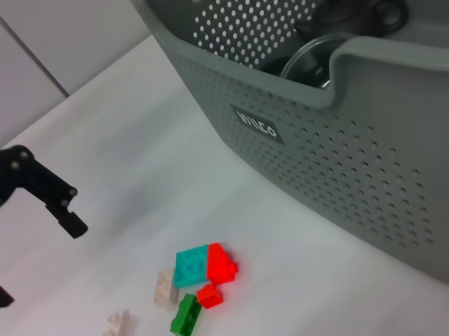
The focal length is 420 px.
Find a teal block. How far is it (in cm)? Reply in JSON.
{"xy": [191, 260], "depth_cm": 36.2}
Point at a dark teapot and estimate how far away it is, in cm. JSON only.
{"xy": [377, 17], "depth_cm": 45.0}
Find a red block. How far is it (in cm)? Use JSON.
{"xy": [209, 297], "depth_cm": 32.8}
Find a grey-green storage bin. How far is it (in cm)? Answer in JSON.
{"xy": [358, 150], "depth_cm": 21.8}
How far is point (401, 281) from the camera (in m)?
0.284
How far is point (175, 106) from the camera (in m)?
0.562
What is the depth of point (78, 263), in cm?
44.0
